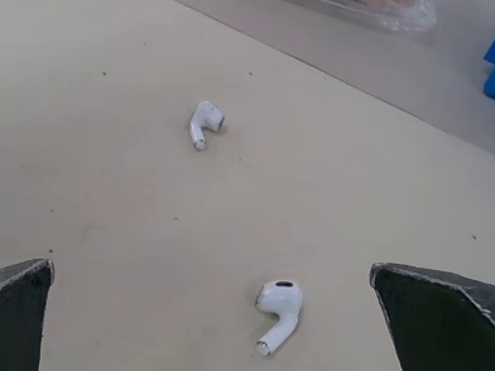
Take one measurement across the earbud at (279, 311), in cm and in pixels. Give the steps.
True size ≈ 2.3 cm
Endpoints: (279, 280), (279, 346)
Size in pixels = 346 − 280 = 66 px
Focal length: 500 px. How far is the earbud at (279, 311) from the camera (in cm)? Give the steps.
Distance from the camera = focal length × true size ÷ size in pixels = 500 × 2.3 ÷ 66 = 17.4 cm
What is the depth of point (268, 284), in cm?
17.2
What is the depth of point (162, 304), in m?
0.163
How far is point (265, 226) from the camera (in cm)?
19.8
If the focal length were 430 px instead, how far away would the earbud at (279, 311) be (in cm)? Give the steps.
Distance from the camera = focal length × true size ÷ size in pixels = 430 × 2.3 ÷ 66 = 15.0 cm
